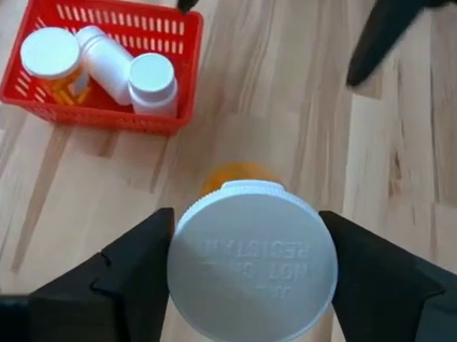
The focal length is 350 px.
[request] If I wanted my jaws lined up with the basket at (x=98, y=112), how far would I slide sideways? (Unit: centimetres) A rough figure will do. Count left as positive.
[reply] +11
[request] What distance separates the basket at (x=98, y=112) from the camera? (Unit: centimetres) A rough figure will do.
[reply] 29
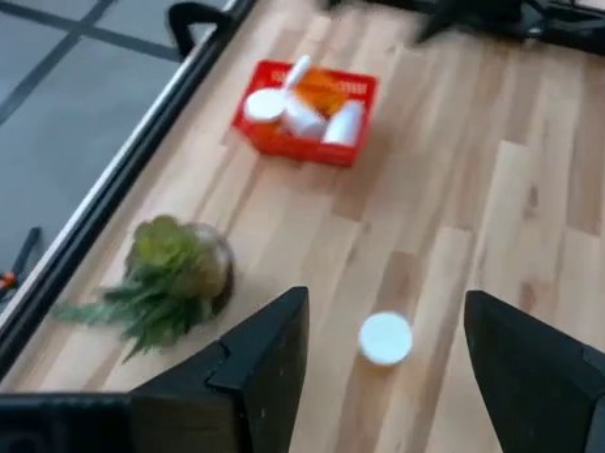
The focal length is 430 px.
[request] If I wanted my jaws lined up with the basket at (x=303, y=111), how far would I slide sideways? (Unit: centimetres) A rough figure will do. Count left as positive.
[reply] +7
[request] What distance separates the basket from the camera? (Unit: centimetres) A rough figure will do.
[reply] 49
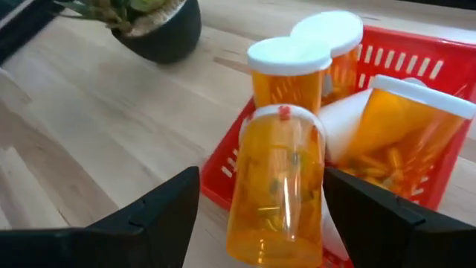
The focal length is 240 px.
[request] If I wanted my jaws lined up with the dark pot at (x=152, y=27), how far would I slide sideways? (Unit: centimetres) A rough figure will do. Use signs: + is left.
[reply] +10
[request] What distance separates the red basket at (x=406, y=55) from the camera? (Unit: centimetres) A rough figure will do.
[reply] 17
